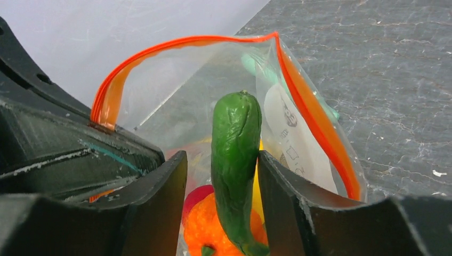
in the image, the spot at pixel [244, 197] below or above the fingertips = Below
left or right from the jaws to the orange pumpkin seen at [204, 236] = Left
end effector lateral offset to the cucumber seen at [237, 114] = Right: 0.8 centimeters
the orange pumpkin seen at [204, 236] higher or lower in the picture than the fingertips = Lower
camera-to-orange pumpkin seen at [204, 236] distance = 21.2 centimeters
